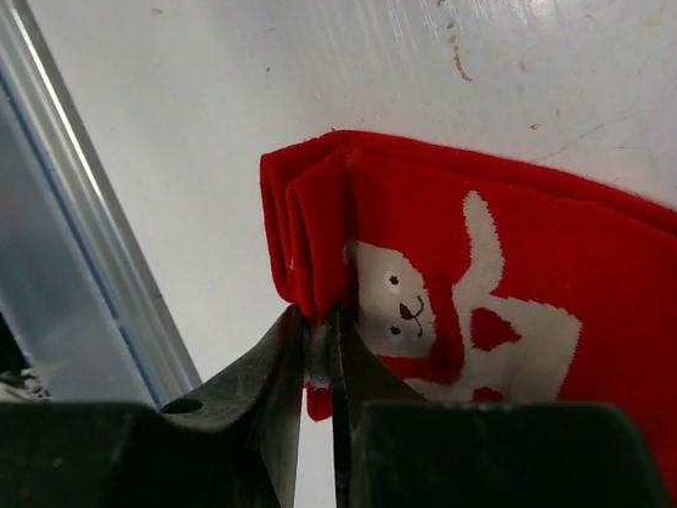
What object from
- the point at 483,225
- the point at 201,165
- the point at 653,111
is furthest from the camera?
the point at 201,165

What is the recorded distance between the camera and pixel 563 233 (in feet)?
0.32

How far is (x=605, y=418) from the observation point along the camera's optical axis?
1.31 inches

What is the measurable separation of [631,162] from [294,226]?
77mm

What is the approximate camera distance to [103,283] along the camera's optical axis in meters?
0.32

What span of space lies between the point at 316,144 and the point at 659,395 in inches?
3.85

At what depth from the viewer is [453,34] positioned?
0.11 metres

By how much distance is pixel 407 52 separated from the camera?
4.53 inches

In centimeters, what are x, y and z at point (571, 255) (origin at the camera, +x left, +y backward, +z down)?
(-4.8, -9.8, 0.0)

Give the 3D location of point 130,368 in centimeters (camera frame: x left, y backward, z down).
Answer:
(15.1, -34.3, 8.3)

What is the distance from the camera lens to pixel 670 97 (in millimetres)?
85

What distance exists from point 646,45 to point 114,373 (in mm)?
401

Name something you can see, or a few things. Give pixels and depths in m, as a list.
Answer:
- red sock (519, 271): 0.106 m

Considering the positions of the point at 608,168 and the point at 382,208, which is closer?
the point at 608,168

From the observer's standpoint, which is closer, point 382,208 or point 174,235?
point 382,208

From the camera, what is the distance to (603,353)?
9.9cm

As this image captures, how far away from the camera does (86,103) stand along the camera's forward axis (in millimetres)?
244

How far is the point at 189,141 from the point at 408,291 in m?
0.12
